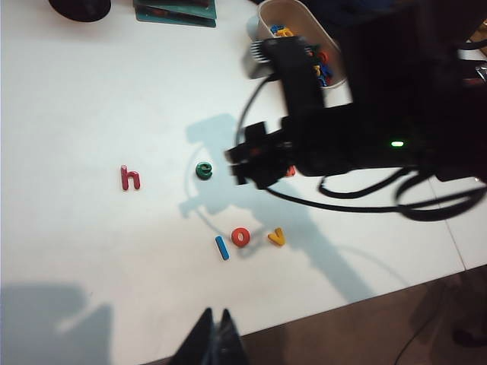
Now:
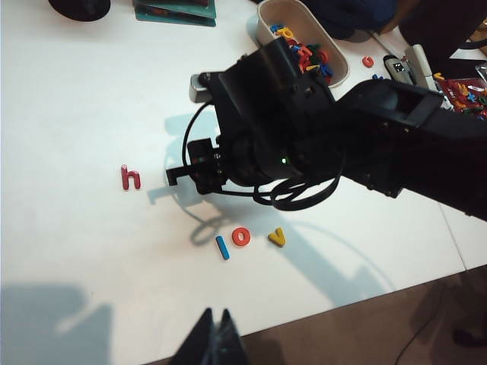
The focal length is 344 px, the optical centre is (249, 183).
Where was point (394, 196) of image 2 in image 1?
moved
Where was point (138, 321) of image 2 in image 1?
[138, 321]
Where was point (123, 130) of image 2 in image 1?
[123, 130]
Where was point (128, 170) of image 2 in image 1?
[128, 171]
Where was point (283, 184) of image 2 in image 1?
moved
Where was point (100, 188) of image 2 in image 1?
[99, 188]
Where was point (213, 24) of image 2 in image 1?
[213, 25]
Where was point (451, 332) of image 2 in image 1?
[451, 332]
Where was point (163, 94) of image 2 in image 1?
[163, 95]
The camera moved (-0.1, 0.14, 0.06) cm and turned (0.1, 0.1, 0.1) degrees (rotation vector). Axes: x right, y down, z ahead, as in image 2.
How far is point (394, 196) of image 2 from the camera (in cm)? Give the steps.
In image 1: it moved, so can't triangulate
Depth ~ 23.1 cm
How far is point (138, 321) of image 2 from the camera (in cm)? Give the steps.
In image 1: (138, 321)
Lens distortion: small
With the camera's turn undone = (138, 321) rotated by (-0.1, -0.1, -0.1) degrees = (138, 322)
Shift in y = 322 - 321 = 1 px, too small to triangulate
Depth ~ 38.1 cm
